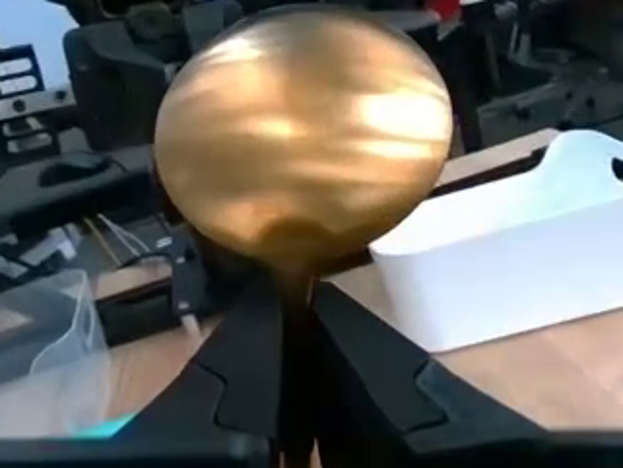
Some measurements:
Operator: camera to the surface at <138, 88> longer than camera to the gold spoon located at <303, 138>?
Robot: yep
Operator: In this picture, how far from the camera is the surface at <356, 53>? No need to be exact.
Robot: 9 cm
Operator: closest to cam between the surface at <216, 123> and the surface at <542, 14>?
Robot: the surface at <216, 123>
Operator: Check the photo: how much farther is the surface at <144, 294> than the surface at <400, 125>? No need to be exact.
Robot: 51 cm
